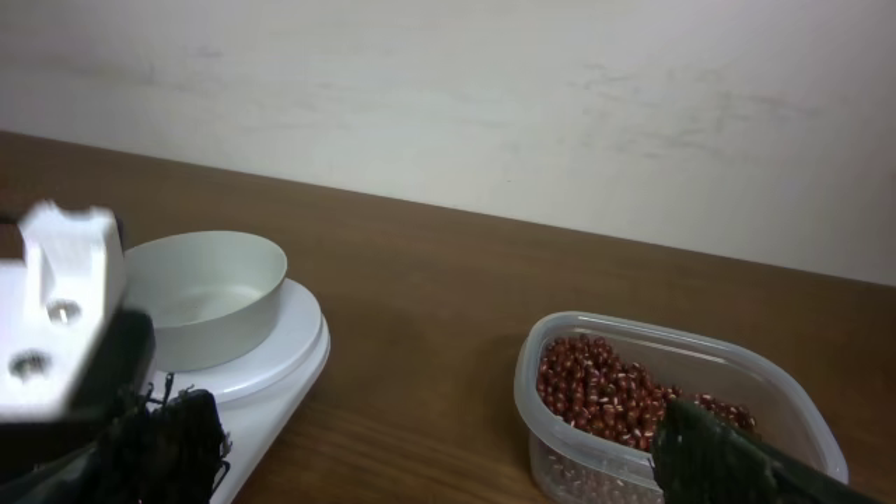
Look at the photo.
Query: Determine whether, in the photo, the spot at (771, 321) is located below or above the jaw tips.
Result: Above
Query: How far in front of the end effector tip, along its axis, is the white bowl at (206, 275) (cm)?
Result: Approx. 24.3 cm
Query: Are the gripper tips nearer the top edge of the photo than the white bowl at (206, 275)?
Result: No
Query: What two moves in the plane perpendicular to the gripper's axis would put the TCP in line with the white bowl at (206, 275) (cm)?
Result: Left by 18.9 cm; down by 9.4 cm
